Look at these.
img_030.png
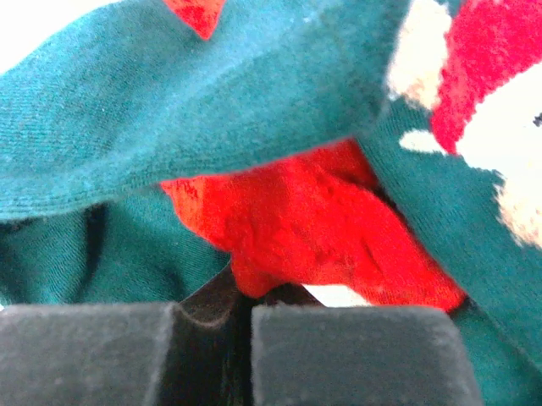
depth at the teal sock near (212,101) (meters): 0.08
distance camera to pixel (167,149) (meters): 0.08
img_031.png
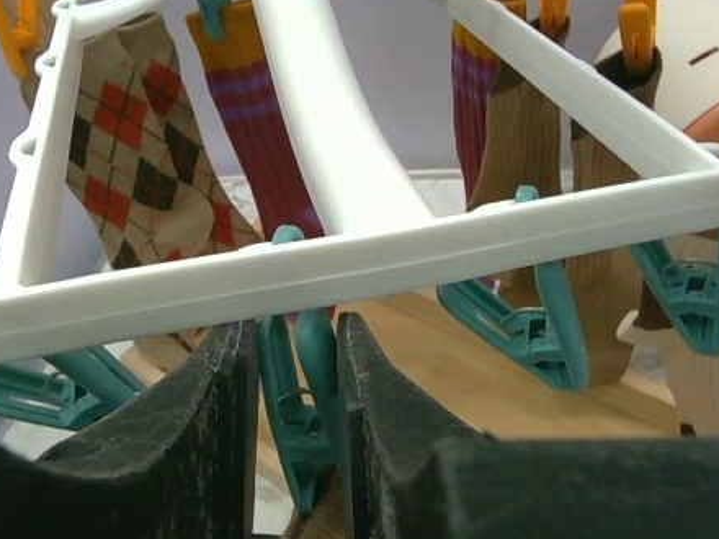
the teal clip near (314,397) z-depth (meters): 0.14
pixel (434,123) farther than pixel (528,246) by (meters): 0.67
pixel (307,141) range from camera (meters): 0.15
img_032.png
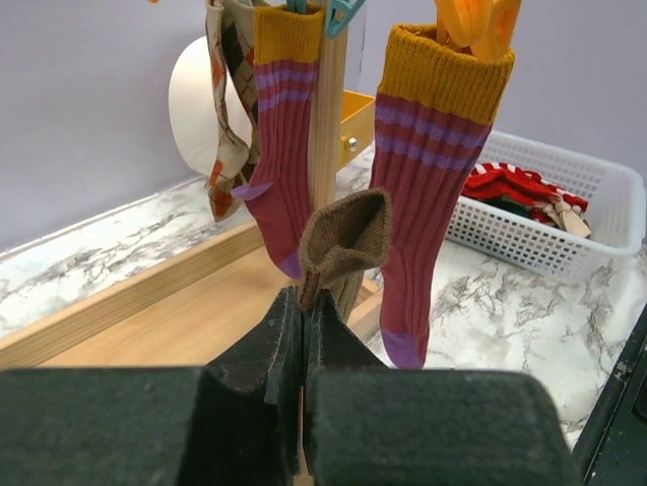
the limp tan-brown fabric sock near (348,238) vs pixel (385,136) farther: pixel (385,136)
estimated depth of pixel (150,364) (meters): 0.46
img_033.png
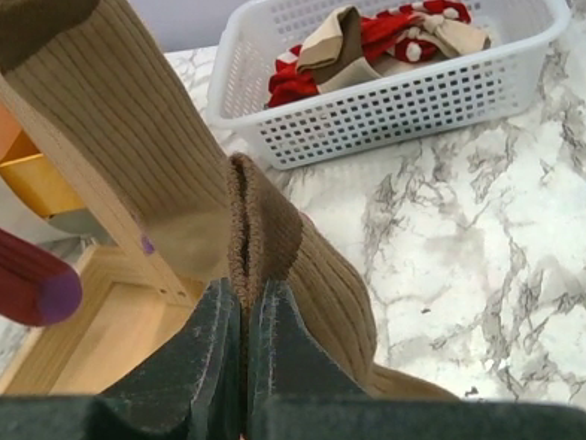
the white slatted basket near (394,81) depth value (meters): 0.53
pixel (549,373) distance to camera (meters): 0.41
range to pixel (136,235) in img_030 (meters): 0.12
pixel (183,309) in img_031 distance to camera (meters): 0.11
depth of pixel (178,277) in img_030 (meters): 0.12
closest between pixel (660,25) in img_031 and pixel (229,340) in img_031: pixel (229,340) in img_031
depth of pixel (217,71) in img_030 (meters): 0.08
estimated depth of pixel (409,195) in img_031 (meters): 0.14
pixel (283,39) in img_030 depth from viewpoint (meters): 0.08
